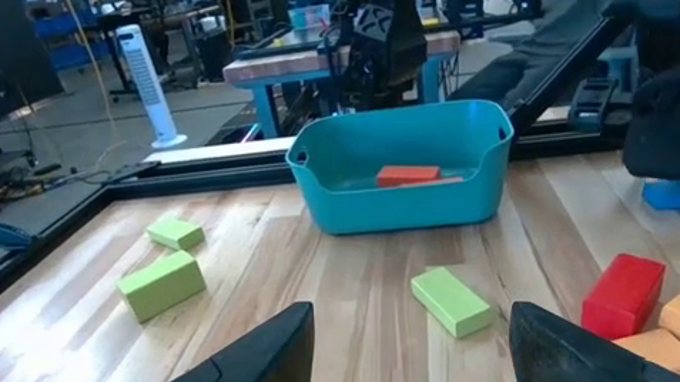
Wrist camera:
Question: Putting the green block at <449, 300> into the spot the red block at <620, 302> currently occupies means moving it which way in the image, right or left?
Answer: right

Question: If a camera held a short fixed distance away must tile images to capture a whole object, which of the teal bin at <452, 134> or the green block at <449, 300> would need more tiles?
Answer: the teal bin

Question: If I'm setting the teal bin at <452, 134> down, will it need less room than the green block at <449, 300>?
Answer: no

Question: If the red block at <620, 302> started tipping sideways toward the green block at <449, 300>, which side of the red block at <620, 302>, left or right as the camera sees it, would need a brace?
Answer: left

